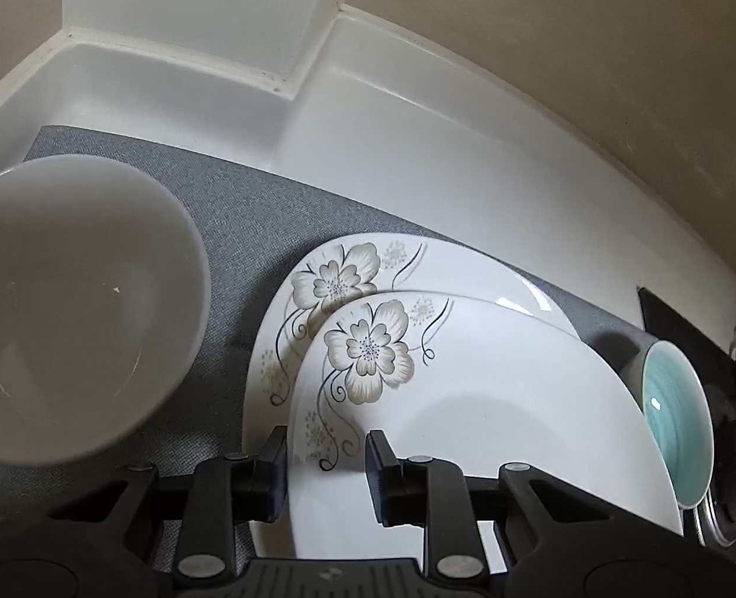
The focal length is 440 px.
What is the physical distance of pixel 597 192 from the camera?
39.0 cm

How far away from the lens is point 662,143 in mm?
337

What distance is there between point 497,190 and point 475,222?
5.4cm

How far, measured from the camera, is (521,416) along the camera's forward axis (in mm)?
189

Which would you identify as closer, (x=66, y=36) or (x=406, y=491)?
(x=406, y=491)

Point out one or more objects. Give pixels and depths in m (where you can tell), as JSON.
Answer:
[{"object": "white counter", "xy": [395, 130], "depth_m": 0.317}, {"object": "white bowl", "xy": [54, 318]}]

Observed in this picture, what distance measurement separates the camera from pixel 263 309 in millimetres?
198

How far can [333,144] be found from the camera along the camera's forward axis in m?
0.281

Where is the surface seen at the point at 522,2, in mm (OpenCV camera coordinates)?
(122, -227, 266)

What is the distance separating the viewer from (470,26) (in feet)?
0.963

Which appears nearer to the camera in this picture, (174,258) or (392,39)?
(174,258)

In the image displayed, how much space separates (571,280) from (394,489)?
0.277m

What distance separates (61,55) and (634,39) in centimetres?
40.0

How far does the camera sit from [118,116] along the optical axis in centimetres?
20.8

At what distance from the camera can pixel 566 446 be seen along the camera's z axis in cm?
19.3

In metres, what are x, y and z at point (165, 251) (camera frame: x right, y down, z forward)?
(-0.070, -0.018, 0.142)

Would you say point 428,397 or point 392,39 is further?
point 392,39

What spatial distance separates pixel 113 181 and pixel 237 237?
0.250ft
